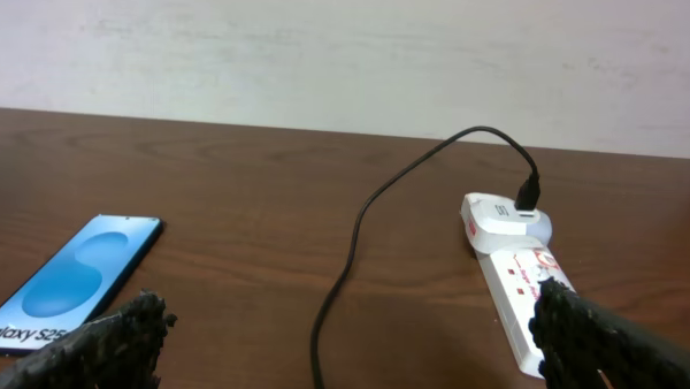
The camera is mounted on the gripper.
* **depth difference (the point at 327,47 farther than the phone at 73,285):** 24.5 centimeters
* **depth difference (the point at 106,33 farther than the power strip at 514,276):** 24.6 centimeters
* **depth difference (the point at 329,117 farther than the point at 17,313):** 32.7 centimeters
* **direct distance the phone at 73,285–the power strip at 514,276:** 36.3 centimeters
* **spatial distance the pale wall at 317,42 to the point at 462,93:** 23.1 centimeters
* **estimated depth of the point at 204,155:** 52.3 centimeters
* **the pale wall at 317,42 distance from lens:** 54.2 centimeters
